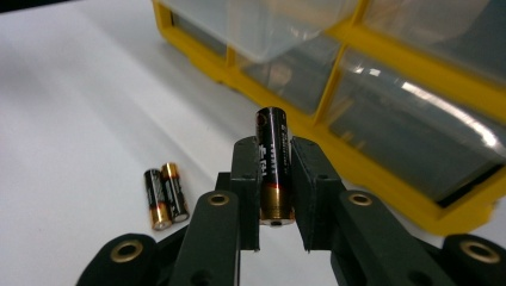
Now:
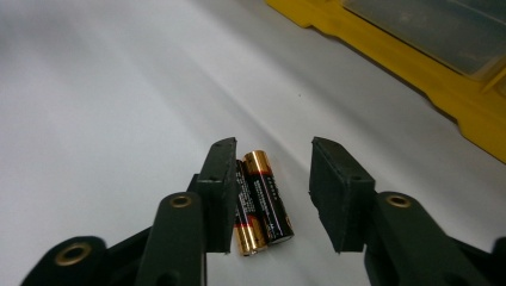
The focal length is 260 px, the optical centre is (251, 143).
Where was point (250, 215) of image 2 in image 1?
[160, 202]
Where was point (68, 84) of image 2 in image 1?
[29, 117]
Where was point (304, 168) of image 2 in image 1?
[204, 175]
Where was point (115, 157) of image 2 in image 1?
[65, 170]
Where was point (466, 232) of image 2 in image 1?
hidden
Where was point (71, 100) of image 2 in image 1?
[31, 129]
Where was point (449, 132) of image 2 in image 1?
hidden
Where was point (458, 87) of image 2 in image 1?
[302, 123]
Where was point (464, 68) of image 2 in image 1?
[305, 112]
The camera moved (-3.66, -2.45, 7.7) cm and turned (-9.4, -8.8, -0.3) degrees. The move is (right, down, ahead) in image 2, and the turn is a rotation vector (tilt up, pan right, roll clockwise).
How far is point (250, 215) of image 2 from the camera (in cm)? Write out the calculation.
Match in image 1: (160, 202)
Lens distortion: small
With the camera's turn undone = (160, 202) rotated by (9.4, 8.8, 0.3) degrees = (204, 157)
Parallax in y = 157 - 215 = -58 px
Pixels from centre = 157 - 143 = 14 px
Depth = (focal length × move down - pixels from centre × move ahead) / parallax = (260 × (-2.45) - 14 × 7.7) / (-58) = (-637 - 107.8) / (-58) = -744.8 / (-58) = 12.8 cm
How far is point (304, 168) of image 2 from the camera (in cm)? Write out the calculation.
Match in image 1: (204, 175)
Lens distortion: small
With the camera's turn undone = (204, 175) rotated by (9.4, 8.8, 0.3) degrees = (245, 132)
Parallax in x = 245 - 304 = -59 px
Pixels from centre = 245 - 251 = -6 px
Depth = (focal length × move right - pixels from centre × move ahead) / parallax = (260 × (-3.66) - (-6) × 7.7) / (-59) = (-951.6 - (-46.2)) / (-59) = -905.4 / (-59) = 15.3 cm
